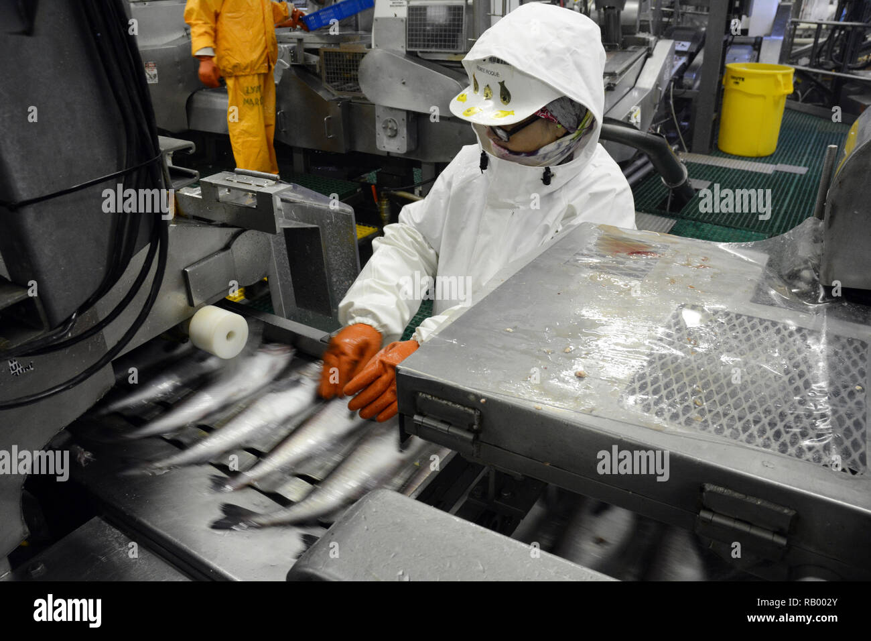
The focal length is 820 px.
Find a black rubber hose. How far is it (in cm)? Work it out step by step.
Position in the image: (656, 158)
Endpoints: (606, 122), (695, 194)
Span in pixels = sqrt((695 - 606)**2 + (194 - 122)**2) = 114 px
Physical span ~ 50.4 cm
Depth = focal length * physical span / span in pixels = 820 * 50.4 / 114 = 362.5 cm
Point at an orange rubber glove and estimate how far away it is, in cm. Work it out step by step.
Position in the image: (379, 382)
Endpoints: (360, 417), (405, 340)
Span in pixels = sqrt((405 - 360)**2 + (417 - 340)**2) = 89 px
Physical span ~ 20.0 cm
Depth = focal length * physical span / span in pixels = 820 * 20.0 / 89 = 184.3 cm
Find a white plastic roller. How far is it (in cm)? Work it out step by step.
Position in the image: (218, 331)
Endpoints: (191, 321), (246, 340)
Span in pixels = sqrt((246 - 191)**2 + (340 - 321)**2) = 58 px
Physical span ~ 14.0 cm
Depth = focal length * physical span / span in pixels = 820 * 14.0 / 58 = 197.9 cm
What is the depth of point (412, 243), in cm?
233.9
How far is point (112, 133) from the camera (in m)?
1.551
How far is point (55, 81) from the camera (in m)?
1.476
